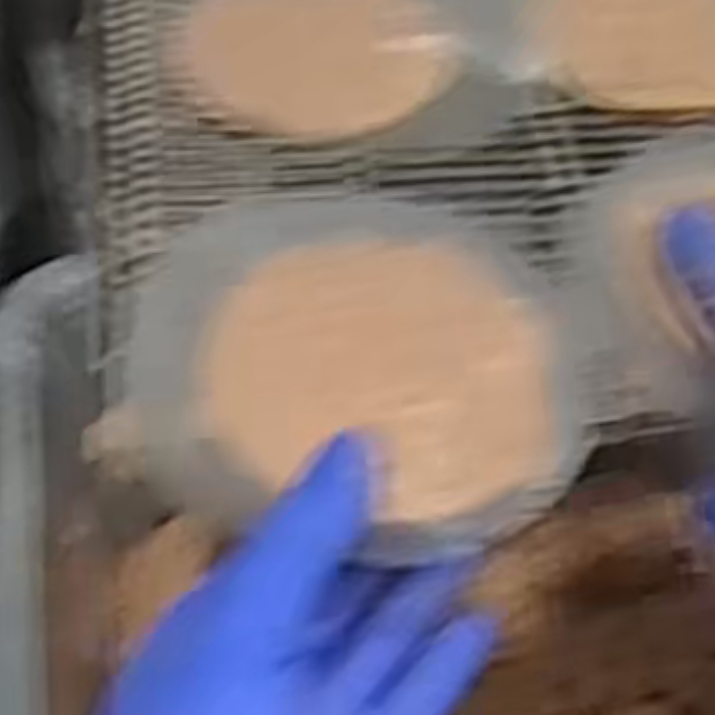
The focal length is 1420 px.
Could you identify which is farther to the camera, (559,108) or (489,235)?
(559,108)

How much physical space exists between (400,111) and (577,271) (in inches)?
3.71

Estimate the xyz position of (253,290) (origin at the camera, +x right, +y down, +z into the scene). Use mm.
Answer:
(-28, -19, 389)

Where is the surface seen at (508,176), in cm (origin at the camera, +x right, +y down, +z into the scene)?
(4.7, -5.6, 43.8)

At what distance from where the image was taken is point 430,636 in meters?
0.367

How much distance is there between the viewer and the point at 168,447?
0.360 metres

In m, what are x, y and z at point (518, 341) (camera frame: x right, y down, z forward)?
(0.043, -0.004, 0.379)

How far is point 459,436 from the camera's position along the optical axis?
0.354m

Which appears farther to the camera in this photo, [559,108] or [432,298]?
[559,108]

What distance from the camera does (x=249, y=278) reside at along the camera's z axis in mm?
393

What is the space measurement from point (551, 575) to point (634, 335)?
1.074ft

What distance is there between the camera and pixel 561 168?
44.1 cm

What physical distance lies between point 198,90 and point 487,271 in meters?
0.119

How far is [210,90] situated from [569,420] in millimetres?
170

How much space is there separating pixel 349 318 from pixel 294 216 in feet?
0.166

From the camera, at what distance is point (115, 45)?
47.8cm

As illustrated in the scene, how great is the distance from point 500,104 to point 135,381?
165 millimetres

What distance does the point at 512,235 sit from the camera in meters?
0.414

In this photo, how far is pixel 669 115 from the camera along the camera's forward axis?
45.9cm

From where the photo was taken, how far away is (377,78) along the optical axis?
46.4 centimetres
